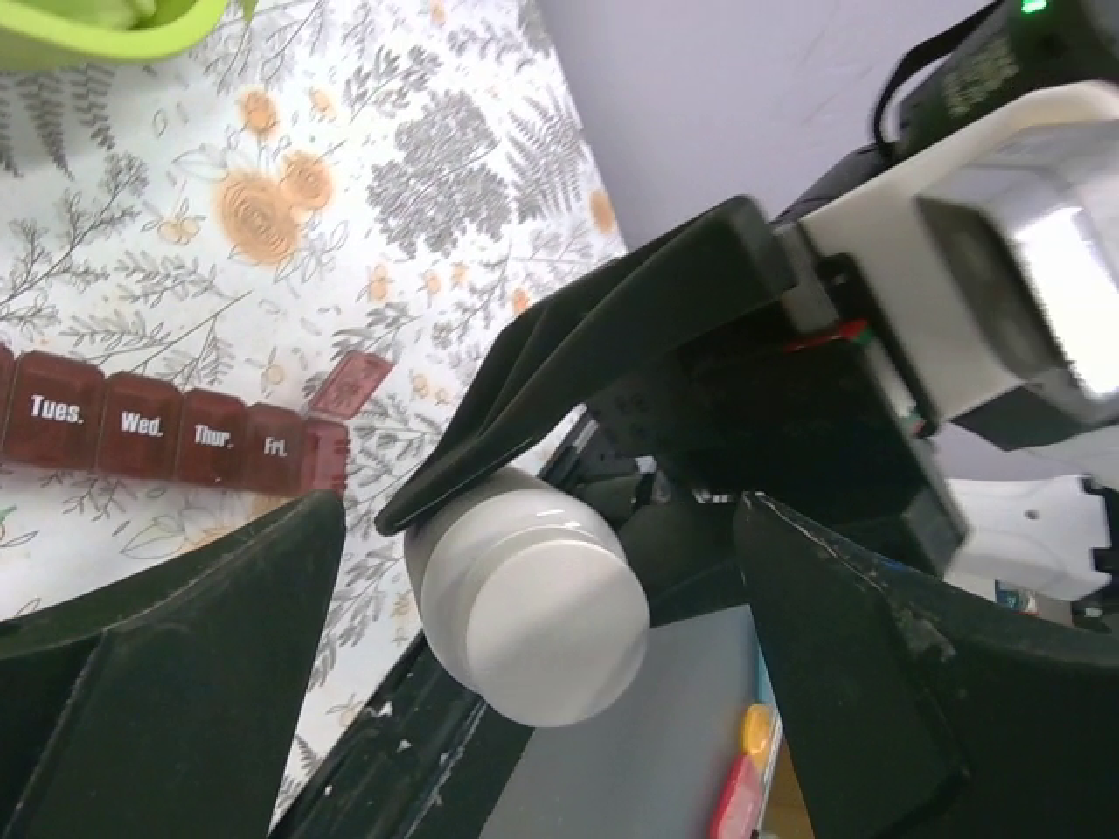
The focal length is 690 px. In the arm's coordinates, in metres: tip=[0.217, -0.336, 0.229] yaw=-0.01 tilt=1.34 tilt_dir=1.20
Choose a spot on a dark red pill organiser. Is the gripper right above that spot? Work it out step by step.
Dark red pill organiser: pixel (126, 423)
Spot straight below the gripper: (512, 511)
Gap right in the image ≈ -0.006 m
Gap up in the image ≈ 0.045 m
Image right, in the arm's axes = (cos(yaw), sin(yaw)) = (cos(-0.01), sin(-0.01)) = (1.000, -0.010)
Image up, in the arm's axes = (-sin(yaw), cos(yaw)) = (0.010, 1.000)
Move = gap right * image right + gap up * image up = -0.006 * (1.000, -0.010) + 0.045 * (0.010, 1.000) = (-0.006, 0.045) m
Target = tip + move = (0.217, -0.336) + (-0.006, 0.045) = (0.211, -0.291) m
Length of the move = sqrt((-0.006)^2 + 0.045^2) = 0.045 m
Lined up (within 0.02 m)? 0.045 >= 0.02, so no
